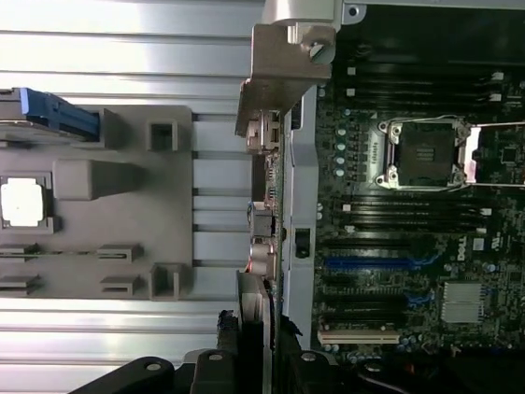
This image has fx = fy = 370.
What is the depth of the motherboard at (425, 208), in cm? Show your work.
Actual size ≈ 30.7 cm
Opposite edges: (425, 66), (425, 352)
Apparent size = 352 − 66 = 286 px
Distance = focal length × actual size / apparent size = 370 × 30.7 / 286 = 39.7 cm
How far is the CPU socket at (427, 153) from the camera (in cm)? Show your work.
Actual size ≈ 7.8 cm
Opposite edges: (385, 151), (458, 155)
Apparent size = √((458 − 385)² + (155 − 151)²) = 73 px
Distance = focal length × actual size / apparent size = 370 × 7.8 / 73 = 39.5 cm
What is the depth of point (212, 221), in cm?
40.9
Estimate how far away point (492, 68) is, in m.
0.369
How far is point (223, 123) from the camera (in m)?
0.396
